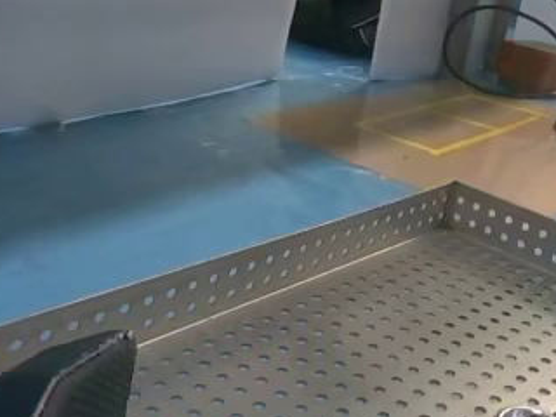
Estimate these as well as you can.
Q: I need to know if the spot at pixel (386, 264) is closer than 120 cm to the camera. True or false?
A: True
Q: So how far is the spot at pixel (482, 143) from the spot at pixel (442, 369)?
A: Approximately 46.5 cm
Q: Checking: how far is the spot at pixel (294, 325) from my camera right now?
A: Approximately 39.4 cm
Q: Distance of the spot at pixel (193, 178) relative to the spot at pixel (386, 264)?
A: Approximately 20.1 cm
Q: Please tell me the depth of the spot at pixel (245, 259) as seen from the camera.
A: Approximately 40.9 cm
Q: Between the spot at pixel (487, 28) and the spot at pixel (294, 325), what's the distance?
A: Approximately 83.7 cm
